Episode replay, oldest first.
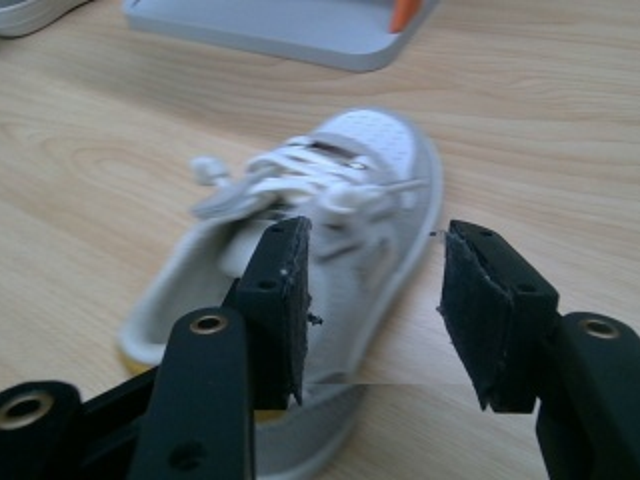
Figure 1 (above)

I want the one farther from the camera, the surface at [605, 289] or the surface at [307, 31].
surface at [307, 31]
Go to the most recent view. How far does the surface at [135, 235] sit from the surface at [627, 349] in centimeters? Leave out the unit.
21.2
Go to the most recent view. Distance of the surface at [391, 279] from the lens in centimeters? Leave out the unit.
17.3
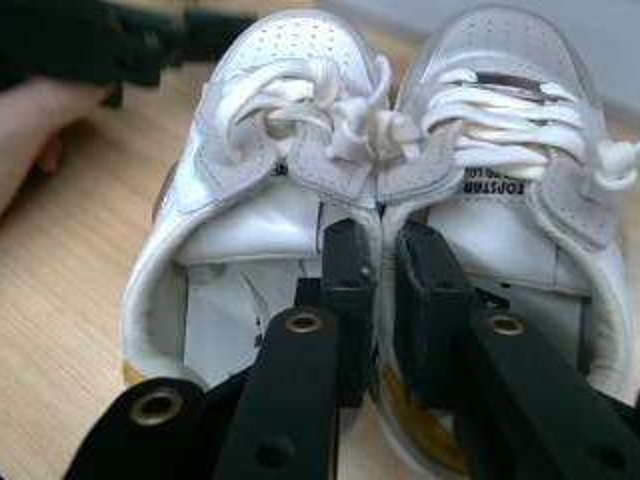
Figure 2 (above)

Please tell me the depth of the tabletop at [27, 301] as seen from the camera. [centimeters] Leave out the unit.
21.6
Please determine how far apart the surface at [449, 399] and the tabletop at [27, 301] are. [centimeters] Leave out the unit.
21.4
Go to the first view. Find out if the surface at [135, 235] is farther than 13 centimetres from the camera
yes
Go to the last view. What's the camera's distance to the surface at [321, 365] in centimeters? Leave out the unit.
6.4
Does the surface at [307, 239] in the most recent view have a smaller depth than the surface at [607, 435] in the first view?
no
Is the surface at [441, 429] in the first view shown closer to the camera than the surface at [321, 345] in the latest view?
no
